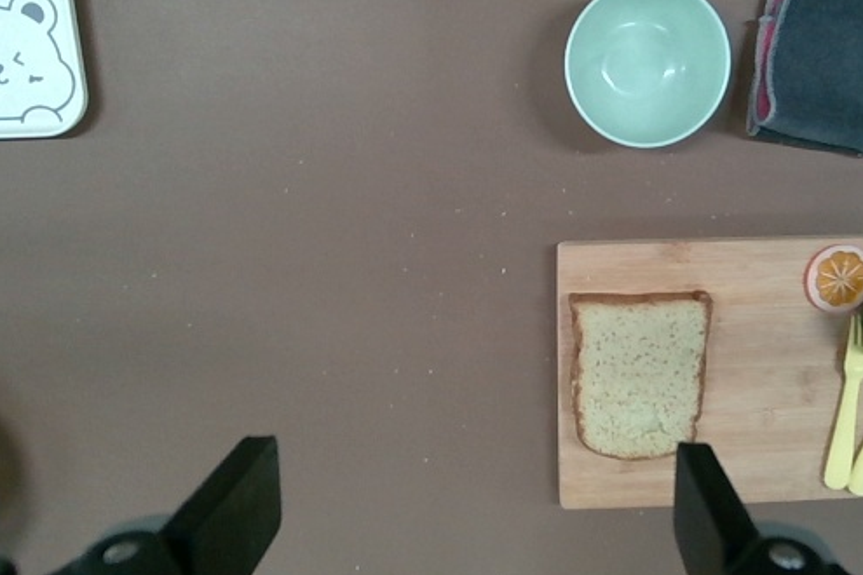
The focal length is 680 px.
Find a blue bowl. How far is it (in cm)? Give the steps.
Position in the image: (649, 60)
Opposite edges: (565, 62), (729, 62)
Size in the image = 729 - 565 = 164 px
Real size ≈ 11.8 cm
Distance from the camera = focal length * real size / size in the image = 680 * 11.8 / 164 = 48.9 cm
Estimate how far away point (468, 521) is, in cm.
60.4
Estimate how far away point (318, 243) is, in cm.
55.7
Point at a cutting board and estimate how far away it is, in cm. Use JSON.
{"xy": [776, 349], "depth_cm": 56.9}
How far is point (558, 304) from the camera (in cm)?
56.0
